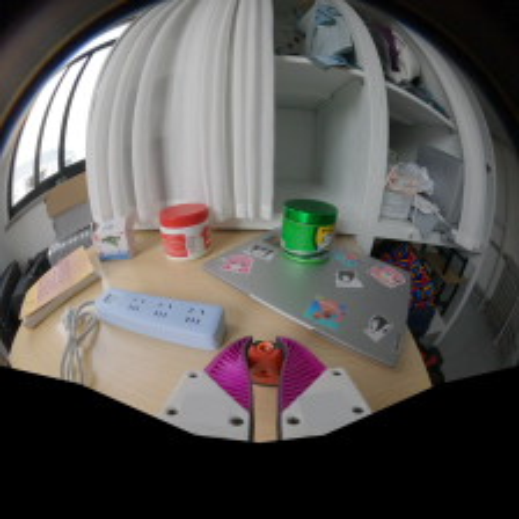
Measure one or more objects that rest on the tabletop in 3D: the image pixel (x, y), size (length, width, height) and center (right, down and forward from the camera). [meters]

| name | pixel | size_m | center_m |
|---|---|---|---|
| blue power strip | [170, 320] | [0.182, 0.044, 0.033] | [-0.129, 0.073, 0.212] |

